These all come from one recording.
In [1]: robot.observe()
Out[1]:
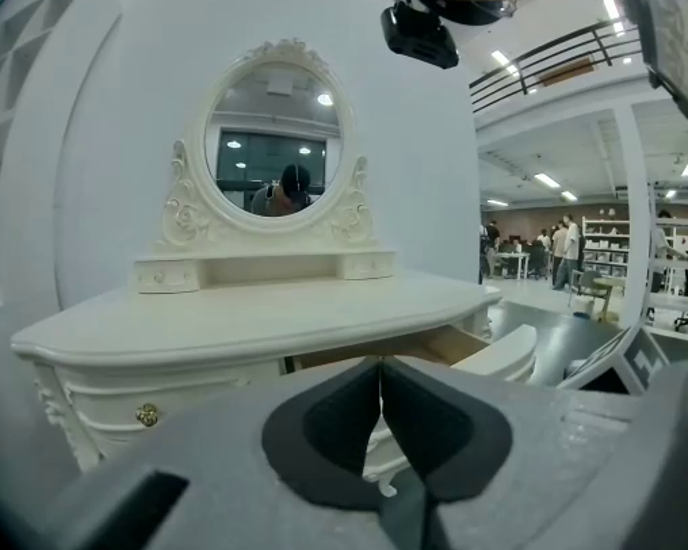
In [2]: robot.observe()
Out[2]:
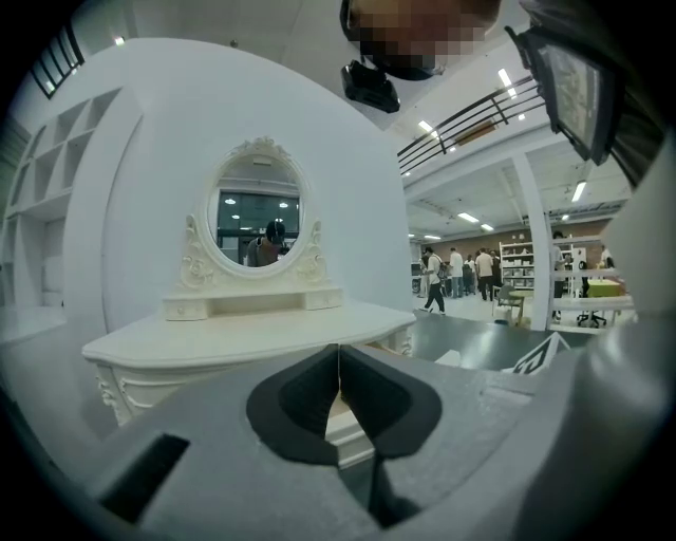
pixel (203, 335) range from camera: 34.0 cm
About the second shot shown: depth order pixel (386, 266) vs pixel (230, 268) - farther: Pixel (386, 266)
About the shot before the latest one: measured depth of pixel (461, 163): 85.3 cm
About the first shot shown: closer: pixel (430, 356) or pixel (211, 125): Pixel (430, 356)
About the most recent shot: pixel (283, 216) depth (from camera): 74.8 cm
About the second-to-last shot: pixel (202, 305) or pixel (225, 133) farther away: Pixel (225, 133)
